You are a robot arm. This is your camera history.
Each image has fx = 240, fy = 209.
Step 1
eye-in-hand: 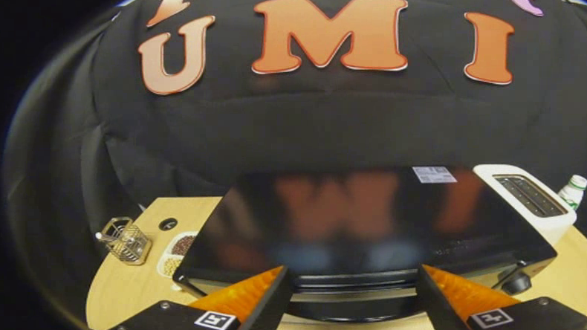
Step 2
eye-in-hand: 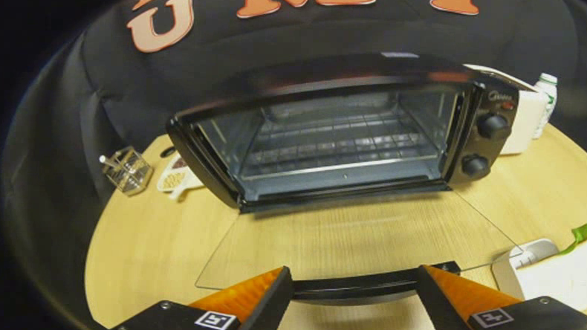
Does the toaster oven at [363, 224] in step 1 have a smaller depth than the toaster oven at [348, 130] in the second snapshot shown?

yes

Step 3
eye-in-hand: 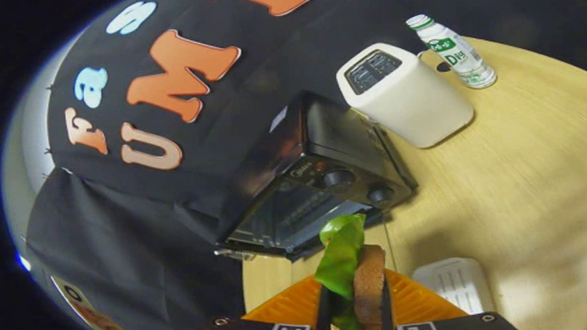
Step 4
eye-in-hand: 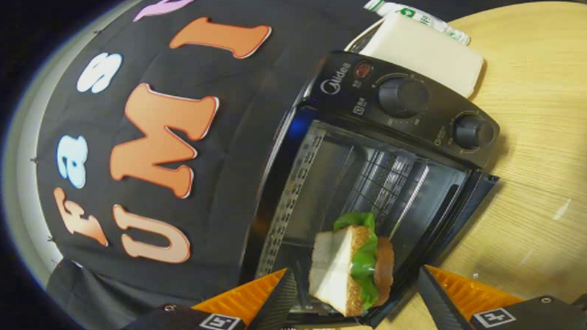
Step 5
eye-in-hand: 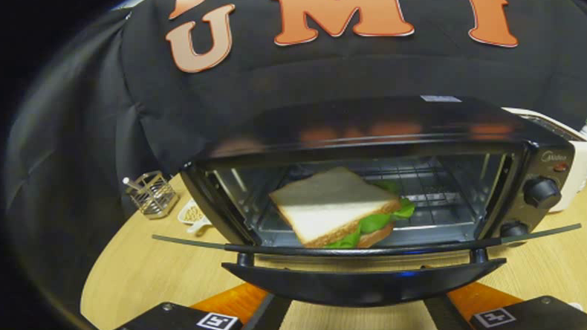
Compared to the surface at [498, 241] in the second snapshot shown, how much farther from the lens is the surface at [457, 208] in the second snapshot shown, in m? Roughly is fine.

0.06 m

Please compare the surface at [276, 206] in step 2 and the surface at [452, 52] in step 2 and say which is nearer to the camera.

the surface at [276, 206] in step 2

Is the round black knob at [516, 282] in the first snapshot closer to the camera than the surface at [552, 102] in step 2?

yes

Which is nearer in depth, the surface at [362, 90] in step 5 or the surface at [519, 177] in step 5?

the surface at [519, 177] in step 5

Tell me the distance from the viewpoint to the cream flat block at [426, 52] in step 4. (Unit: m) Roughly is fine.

0.22 m

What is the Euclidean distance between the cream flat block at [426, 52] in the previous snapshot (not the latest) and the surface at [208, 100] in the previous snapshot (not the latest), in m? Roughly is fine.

0.49 m

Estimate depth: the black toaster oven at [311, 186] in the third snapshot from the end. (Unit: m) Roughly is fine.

0.28 m

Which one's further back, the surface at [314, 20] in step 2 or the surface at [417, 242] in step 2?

the surface at [314, 20] in step 2

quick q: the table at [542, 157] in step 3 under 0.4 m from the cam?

yes

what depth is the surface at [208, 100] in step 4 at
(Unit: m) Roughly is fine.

0.55 m

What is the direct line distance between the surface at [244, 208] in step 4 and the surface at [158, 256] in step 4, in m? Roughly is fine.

0.36 m

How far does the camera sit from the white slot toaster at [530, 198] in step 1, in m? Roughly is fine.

0.26 m

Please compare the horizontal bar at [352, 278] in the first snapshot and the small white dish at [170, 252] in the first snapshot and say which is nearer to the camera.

the horizontal bar

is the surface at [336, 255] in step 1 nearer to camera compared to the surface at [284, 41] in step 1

yes

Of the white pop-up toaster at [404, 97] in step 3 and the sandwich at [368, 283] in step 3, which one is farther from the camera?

the white pop-up toaster

